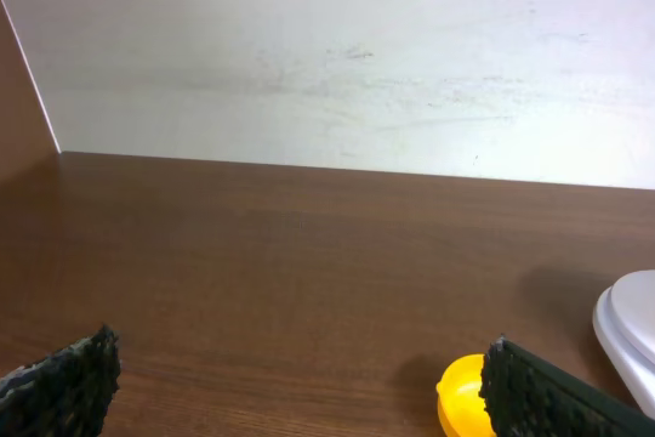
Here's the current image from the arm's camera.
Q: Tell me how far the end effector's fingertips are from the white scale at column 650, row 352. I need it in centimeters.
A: 29.7
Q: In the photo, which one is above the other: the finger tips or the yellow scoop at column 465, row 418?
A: the finger tips
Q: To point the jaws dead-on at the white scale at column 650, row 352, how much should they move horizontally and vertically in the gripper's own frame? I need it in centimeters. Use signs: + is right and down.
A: (+23.5, +12.7)
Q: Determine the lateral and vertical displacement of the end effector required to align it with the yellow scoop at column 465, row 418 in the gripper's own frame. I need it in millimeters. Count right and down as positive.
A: (+102, +153)
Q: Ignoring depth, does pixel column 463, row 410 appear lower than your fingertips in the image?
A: yes
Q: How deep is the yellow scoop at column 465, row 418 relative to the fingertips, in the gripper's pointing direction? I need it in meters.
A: 0.099
